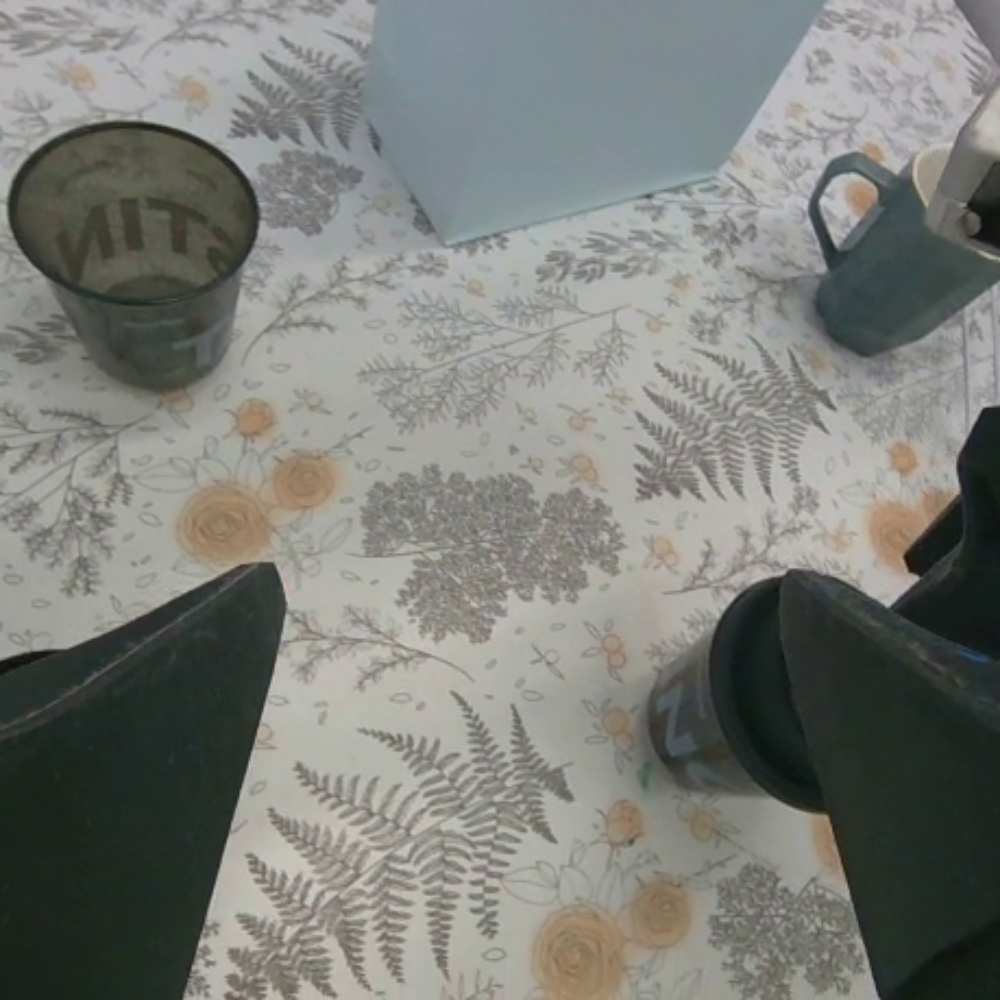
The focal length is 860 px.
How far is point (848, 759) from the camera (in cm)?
11.8
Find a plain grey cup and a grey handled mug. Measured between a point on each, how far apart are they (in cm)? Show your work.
Plain grey cup: pixel (133, 214), depth ≈ 37.4 cm
Grey handled mug: pixel (898, 279), depth ≈ 47.9 cm
Gap across the image ≈ 38.2 cm
Depth gap = 47.9 - 37.4 = 10.5 cm
Distance = sqrt(gap across the image^2 + depth gap^2) = sqrt(38.2^2 + 10.5^2) = 39.6 cm
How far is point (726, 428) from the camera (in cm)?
48.8
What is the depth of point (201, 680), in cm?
11.6
